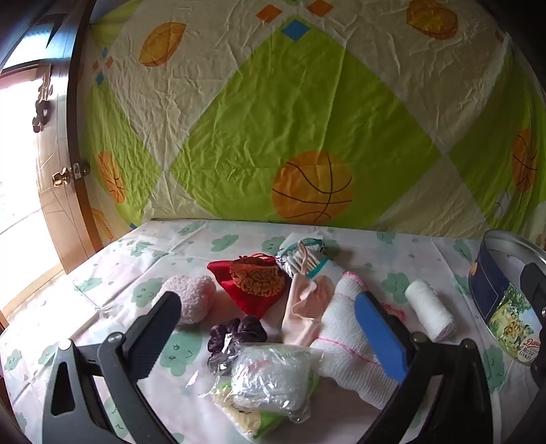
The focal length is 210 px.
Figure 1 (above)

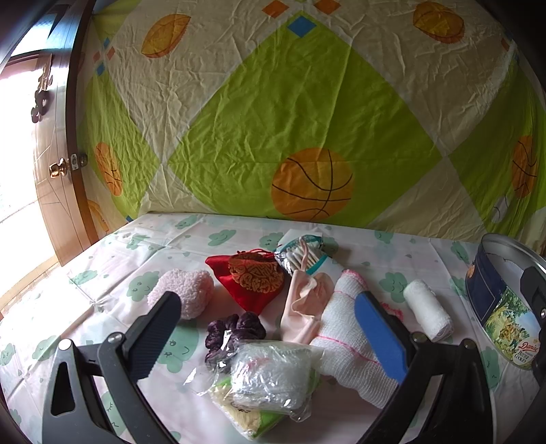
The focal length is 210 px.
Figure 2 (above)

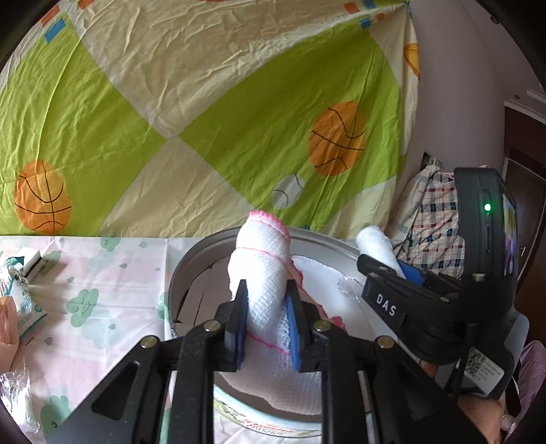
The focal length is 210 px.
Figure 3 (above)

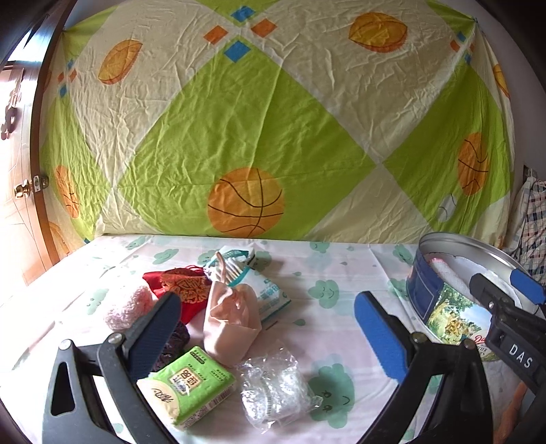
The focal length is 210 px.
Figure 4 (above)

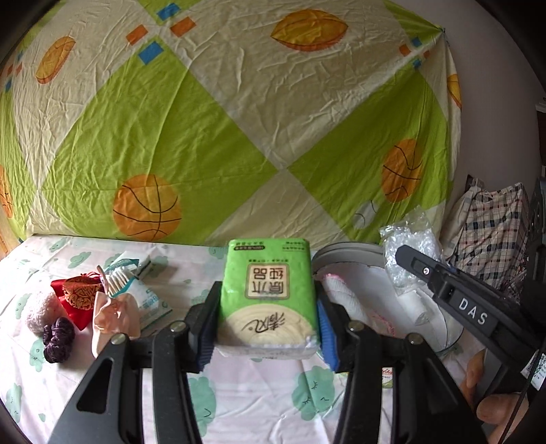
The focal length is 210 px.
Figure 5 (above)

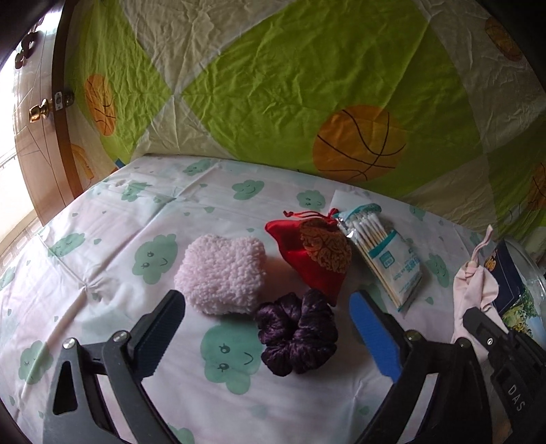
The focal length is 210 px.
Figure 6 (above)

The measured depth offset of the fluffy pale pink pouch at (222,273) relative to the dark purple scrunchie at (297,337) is 0.025m.
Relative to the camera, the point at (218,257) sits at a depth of 0.158m.
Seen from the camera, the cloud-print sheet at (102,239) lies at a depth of 0.196m.
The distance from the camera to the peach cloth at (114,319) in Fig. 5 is 0.174m.
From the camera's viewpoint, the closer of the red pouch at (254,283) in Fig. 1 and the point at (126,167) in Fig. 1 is the red pouch at (254,283) in Fig. 1.
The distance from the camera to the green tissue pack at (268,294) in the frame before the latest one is 0.099m.
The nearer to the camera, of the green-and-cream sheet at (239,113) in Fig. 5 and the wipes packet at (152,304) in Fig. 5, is the wipes packet.
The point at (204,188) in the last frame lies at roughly 0.301m from the camera.
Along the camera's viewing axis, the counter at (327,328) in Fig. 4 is 0.214m out.
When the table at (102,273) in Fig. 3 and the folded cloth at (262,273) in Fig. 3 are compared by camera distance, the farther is the table.
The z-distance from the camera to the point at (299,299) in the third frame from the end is 0.265m.
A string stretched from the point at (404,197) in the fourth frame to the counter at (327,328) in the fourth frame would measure 0.326m.
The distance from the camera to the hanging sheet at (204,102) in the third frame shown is 0.239m.
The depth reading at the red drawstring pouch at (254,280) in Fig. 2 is 0.215m.
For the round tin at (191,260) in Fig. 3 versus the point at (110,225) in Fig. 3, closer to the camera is the round tin at (191,260) in Fig. 3.
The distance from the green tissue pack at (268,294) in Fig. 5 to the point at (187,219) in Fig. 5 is 0.321m.
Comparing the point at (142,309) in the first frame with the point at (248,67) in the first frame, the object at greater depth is the point at (248,67) in the first frame.
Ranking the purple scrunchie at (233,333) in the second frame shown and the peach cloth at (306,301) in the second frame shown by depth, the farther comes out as the peach cloth.
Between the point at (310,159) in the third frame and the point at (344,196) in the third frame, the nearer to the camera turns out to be the point at (310,159) in the third frame.
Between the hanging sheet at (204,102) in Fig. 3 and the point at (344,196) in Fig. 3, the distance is 0.330m.
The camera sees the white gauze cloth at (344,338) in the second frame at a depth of 0.133m.
